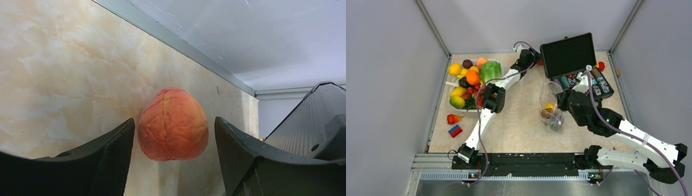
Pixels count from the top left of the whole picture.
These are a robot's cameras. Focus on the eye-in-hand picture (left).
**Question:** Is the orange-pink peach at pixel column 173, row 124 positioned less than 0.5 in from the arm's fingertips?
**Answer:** No

